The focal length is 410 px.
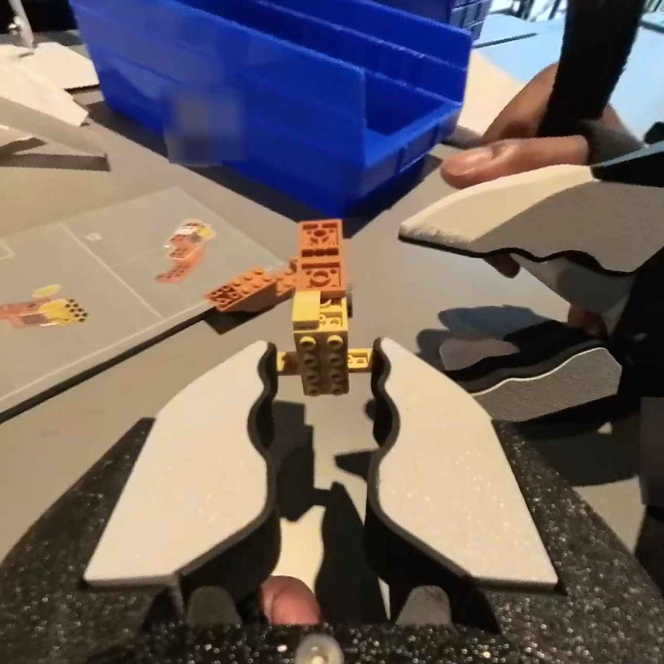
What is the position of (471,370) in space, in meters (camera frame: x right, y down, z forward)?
(0.055, 0.017, 0.167)

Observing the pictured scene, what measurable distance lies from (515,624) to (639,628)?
17mm

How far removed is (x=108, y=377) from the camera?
0.203 metres

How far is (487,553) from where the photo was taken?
62 millimetres

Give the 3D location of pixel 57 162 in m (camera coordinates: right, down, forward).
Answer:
(-0.216, -0.128, 0.337)

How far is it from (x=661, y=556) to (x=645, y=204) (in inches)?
6.78

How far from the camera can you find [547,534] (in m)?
0.066

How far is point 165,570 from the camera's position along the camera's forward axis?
5.8 centimetres

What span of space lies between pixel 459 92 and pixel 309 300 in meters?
0.395

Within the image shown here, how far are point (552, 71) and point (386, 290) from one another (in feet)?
0.478

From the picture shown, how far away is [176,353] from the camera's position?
22.1 cm

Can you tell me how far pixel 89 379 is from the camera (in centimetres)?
20.0

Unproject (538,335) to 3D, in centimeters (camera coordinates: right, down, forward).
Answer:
(9.0, 0.4, 18.6)

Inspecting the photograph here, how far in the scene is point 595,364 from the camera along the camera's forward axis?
161mm

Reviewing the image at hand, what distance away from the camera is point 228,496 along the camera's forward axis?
7.1 cm

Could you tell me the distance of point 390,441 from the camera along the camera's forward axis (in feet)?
0.278
